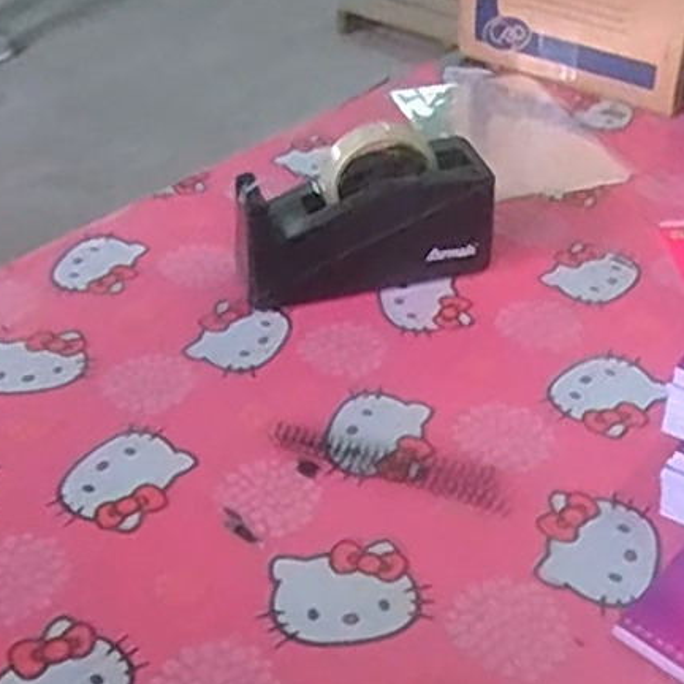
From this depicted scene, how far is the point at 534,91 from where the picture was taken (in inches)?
46.50

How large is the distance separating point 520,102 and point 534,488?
0.686 meters

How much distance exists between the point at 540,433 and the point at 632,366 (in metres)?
0.104

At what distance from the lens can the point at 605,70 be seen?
1.094m

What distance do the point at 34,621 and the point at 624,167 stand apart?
68.8 centimetres

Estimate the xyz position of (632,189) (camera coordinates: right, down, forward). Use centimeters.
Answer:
(28.1, -14.8, 94.6)

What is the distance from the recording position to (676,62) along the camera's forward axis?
103.0cm

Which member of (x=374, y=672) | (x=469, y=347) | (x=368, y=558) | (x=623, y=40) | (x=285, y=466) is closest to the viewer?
(x=374, y=672)

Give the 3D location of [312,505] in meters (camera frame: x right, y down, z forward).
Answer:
(-0.018, 0.103, 0.634)

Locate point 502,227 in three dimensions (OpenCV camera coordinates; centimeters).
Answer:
(14.4, -10.3, 88.4)

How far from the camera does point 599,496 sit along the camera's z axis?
62.9 centimetres

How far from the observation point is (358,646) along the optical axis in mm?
553

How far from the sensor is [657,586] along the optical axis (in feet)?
1.815

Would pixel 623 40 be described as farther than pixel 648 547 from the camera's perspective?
Yes

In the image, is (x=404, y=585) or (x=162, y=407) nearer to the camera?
(x=404, y=585)

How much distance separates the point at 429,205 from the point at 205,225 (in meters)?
0.223

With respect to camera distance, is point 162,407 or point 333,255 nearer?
point 162,407

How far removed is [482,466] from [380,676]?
0.551ft

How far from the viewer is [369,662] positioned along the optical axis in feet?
1.785

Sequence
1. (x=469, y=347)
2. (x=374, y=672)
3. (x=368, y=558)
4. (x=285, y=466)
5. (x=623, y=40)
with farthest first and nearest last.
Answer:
(x=623, y=40) > (x=469, y=347) > (x=285, y=466) > (x=368, y=558) > (x=374, y=672)

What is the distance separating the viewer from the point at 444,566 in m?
0.588

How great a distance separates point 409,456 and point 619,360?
0.624 ft

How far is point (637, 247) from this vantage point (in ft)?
2.814
